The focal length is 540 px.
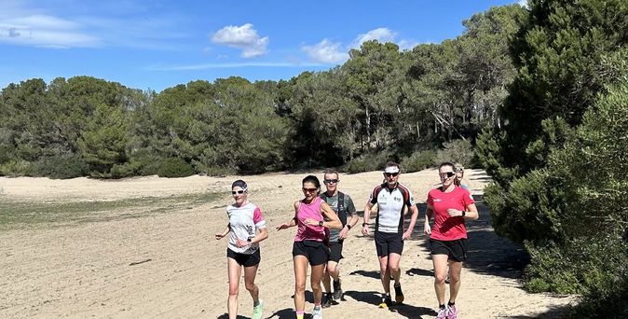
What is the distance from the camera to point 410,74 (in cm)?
3856

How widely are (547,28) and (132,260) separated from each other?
10.0 m

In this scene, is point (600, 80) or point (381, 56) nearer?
point (600, 80)

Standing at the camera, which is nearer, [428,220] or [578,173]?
[578,173]

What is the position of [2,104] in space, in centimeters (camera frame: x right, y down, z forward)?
(-3729, -652, 6406)

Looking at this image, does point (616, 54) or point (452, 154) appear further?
point (452, 154)

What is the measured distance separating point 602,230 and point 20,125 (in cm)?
6305

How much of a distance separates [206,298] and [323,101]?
3357cm

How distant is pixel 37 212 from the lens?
25.2 metres

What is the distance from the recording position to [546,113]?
8.51 meters

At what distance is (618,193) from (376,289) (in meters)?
4.79

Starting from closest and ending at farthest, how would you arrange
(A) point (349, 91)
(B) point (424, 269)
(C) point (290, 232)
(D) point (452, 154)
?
(B) point (424, 269) < (C) point (290, 232) < (D) point (452, 154) < (A) point (349, 91)

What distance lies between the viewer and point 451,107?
117ft

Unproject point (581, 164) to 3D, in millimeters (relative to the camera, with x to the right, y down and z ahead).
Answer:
(2203, 42, 4402)

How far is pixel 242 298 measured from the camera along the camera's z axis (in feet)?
27.5

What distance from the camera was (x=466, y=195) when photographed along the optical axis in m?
6.11

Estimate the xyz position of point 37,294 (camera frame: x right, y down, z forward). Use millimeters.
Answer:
(-5027, 2450, 9742)

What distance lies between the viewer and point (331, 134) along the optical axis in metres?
42.6

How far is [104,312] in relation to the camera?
8188 mm

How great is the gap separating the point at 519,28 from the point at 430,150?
26.6m

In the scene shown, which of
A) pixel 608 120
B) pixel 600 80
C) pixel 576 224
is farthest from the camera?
pixel 600 80

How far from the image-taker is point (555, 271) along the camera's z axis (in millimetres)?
7492

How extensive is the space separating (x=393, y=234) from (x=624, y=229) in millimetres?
2912
